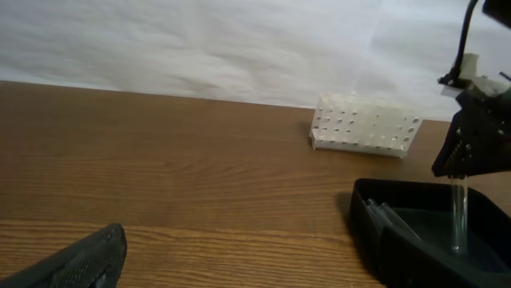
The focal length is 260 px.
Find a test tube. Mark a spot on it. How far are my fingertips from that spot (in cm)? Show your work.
Where the fingertips would meet: pixel (251, 240), depth ≈ 9.7 cm
Test tube: pixel (459, 210), depth ≈ 31.3 cm
Forward = object depth - fingertip depth = 31.3 - 9.7 = 21.6 cm
Right of the fingertips ≈ 25.5 cm
Down from the fingertips ≈ 4.4 cm
Total distance = √(forward² + right² + down²) = √(21.6² + 25.5² + 4.4²) = 33.7 cm
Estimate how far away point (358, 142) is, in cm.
48.3
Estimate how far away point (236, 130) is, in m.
0.51
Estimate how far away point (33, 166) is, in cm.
35.9
